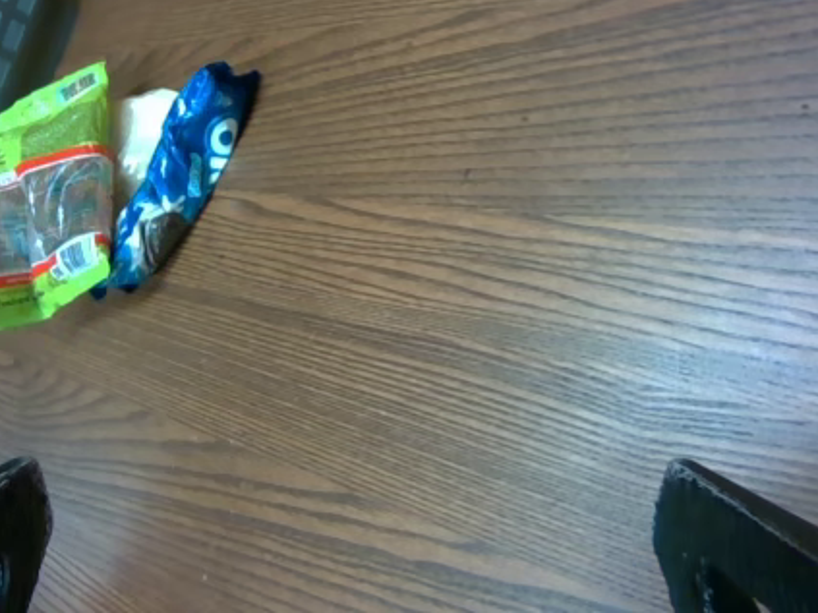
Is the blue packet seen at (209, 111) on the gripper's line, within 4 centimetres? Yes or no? no
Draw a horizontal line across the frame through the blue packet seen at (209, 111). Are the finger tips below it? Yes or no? yes
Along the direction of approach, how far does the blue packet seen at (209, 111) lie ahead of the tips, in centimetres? ~35.7 centimetres
